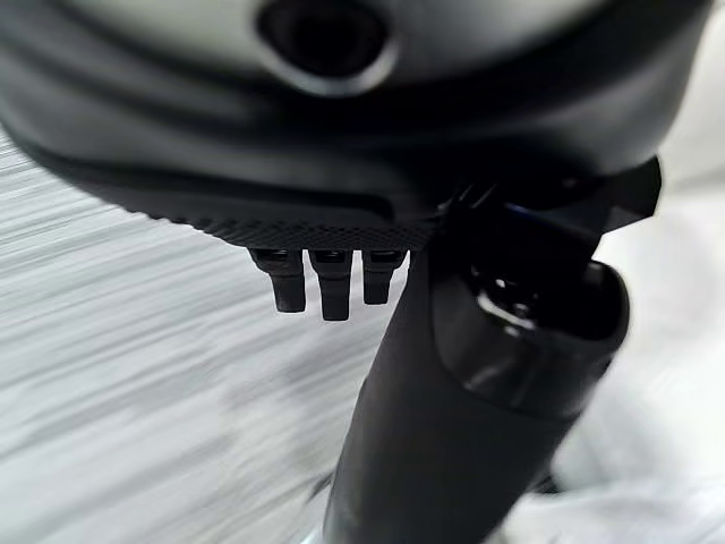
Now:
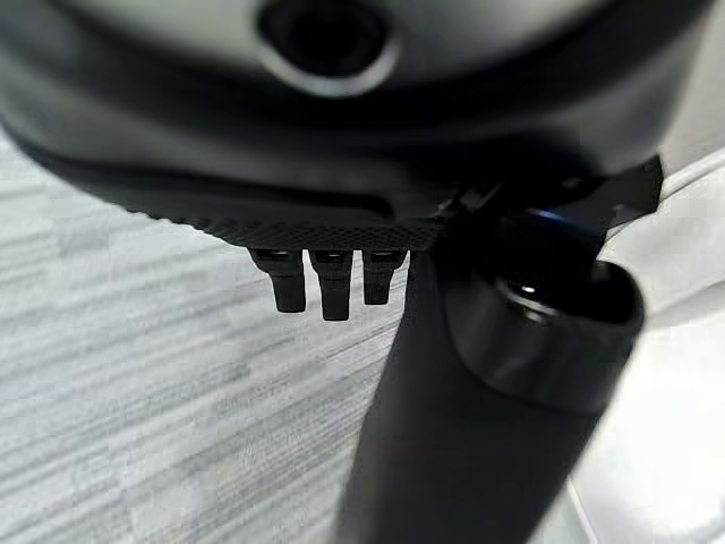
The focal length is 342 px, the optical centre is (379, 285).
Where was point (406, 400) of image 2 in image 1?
on the gripper
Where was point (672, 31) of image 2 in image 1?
on the gripper
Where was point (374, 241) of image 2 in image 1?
on the gripper
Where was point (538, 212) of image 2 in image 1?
on the gripper
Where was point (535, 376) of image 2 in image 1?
on the gripper
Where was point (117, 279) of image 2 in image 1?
hidden
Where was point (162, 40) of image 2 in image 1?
on the gripper
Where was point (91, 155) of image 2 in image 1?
on the gripper
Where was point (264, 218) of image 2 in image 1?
on the gripper
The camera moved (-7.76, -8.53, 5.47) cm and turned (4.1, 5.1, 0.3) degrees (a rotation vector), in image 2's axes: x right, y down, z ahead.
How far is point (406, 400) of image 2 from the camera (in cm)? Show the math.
Same point in image 1: it moves with the camera, so can't triangulate
Estimated depth ≈ 8.4 cm
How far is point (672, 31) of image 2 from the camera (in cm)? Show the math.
Same point in image 1: it moves with the camera, so can't triangulate
Estimated depth ≈ 4.6 cm
